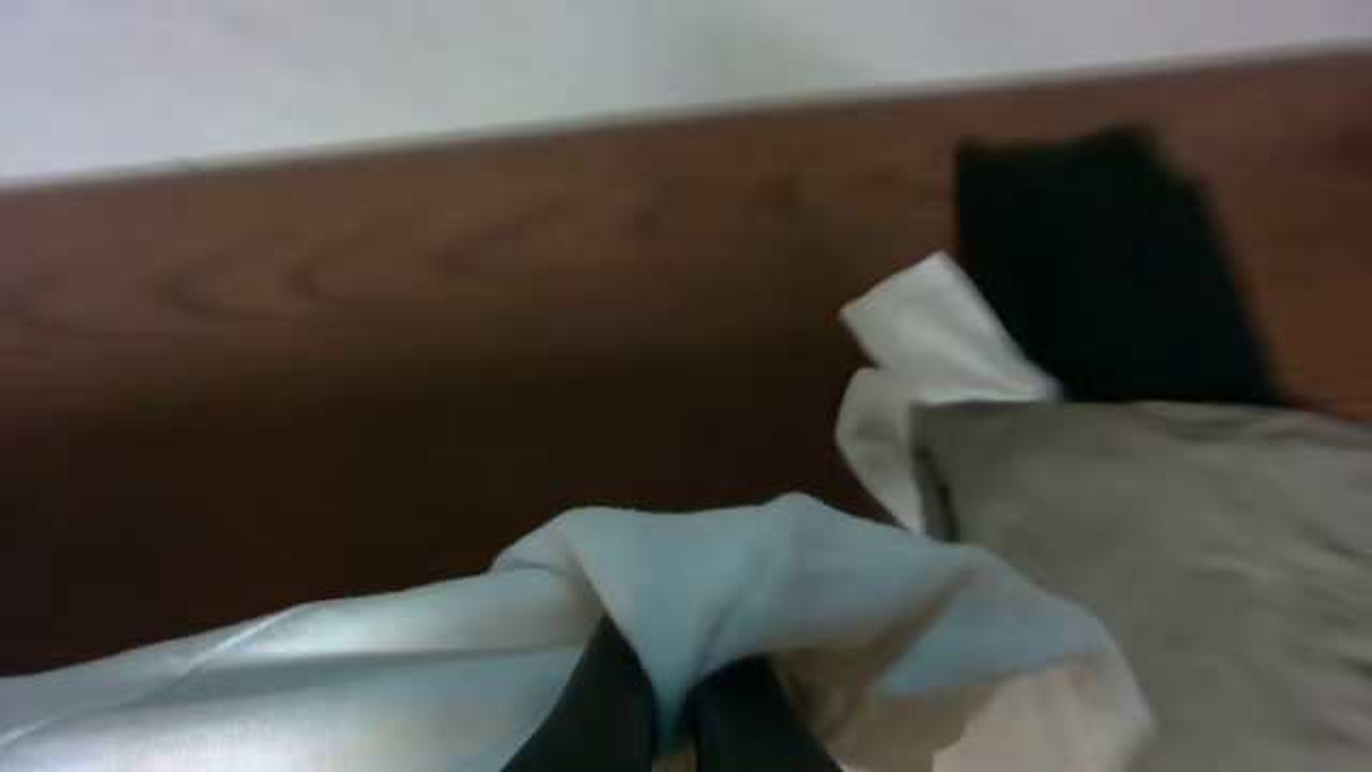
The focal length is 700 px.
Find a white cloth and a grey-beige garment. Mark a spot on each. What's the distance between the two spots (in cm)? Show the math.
White cloth: pixel (927, 329), depth ≈ 42.8 cm
Grey-beige garment: pixel (1180, 513), depth ≈ 33.0 cm
Difference in the image plane ≈ 13.0 cm
Depth difference = 42.8 − 33.0 = 9.8 cm
Total distance = √(difference in the image plane² + depth difference²) = √(13.0² + 9.8²) = 16.3 cm
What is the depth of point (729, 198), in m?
0.484
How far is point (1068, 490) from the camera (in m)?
0.341
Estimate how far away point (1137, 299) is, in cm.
42.6
